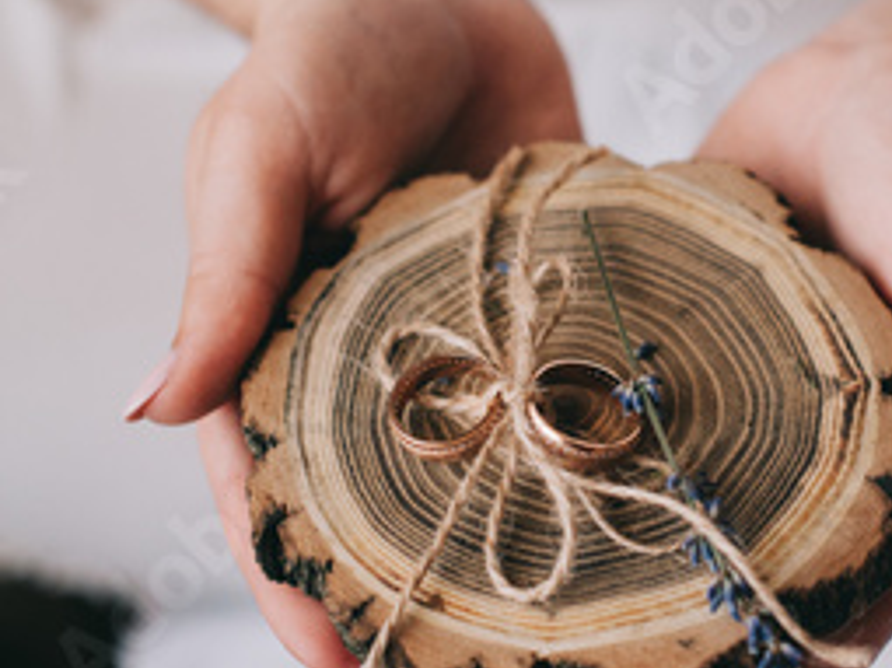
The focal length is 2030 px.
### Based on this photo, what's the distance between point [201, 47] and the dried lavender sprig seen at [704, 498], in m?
around 0.247 m

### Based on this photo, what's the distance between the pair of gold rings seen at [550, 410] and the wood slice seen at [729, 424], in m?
around 0.034 m

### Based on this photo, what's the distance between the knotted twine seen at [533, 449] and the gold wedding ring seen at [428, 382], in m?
around 0.031 m

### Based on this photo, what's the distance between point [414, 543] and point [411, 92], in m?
around 0.131 m

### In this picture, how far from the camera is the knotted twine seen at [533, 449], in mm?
around 369 mm

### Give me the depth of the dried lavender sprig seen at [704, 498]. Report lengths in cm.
around 36.1 cm

